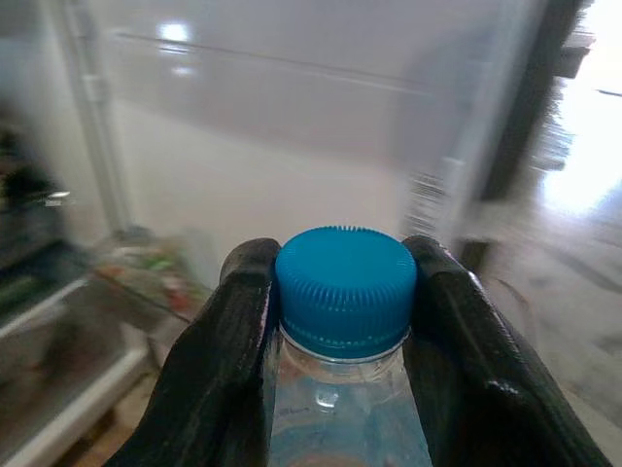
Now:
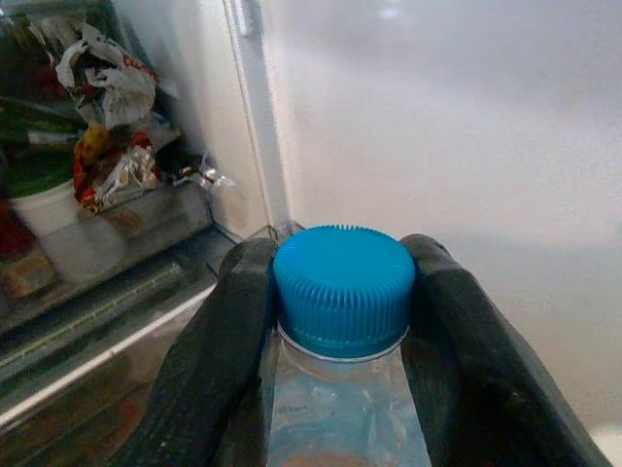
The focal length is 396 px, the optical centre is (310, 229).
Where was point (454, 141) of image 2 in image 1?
[223, 166]
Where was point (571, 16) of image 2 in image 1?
[251, 120]
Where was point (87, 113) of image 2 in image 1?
out of view
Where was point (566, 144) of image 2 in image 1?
[262, 166]
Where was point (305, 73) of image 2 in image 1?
[140, 128]
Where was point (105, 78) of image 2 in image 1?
out of view
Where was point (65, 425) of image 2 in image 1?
out of view
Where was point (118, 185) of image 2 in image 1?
out of view
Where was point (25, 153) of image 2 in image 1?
out of view
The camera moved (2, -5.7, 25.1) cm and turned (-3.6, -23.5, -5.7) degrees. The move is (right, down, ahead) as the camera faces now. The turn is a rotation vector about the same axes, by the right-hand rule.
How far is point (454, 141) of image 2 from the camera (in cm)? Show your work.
In image 1: (223, 166)
Lens distortion: small
Corrected for the turn = (223, 166) rotated by (3.6, 23.5, 5.7) degrees = (396, 140)
Parallax in x = 396 - 454 = -58 px
Pixels from centre = 396 - 310 = 86 px
Depth = (focal length * move right - pixels from centre * move ahead) / parallax = (396 * 2 - 86 * 25.1) / (-58) = (792 - 2158.6) / (-58) = -1366.6 / (-58) = 23.6 cm
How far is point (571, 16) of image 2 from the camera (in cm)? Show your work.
In image 1: (251, 120)
Lens distortion: small
Corrected for the turn = (251, 120) rotated by (3.6, 23.5, 5.7) degrees = (430, 91)
Parallax in x = 430 - 571 = -141 px
Pixels from centre = 430 - 310 = 120 px
Depth = (focal length * move right - pixels from centre * move ahead) / parallax = (396 * 2 - 120 * 25.1) / (-141) = (792 - 3012) / (-141) = -2220 / (-141) = 15.7 cm
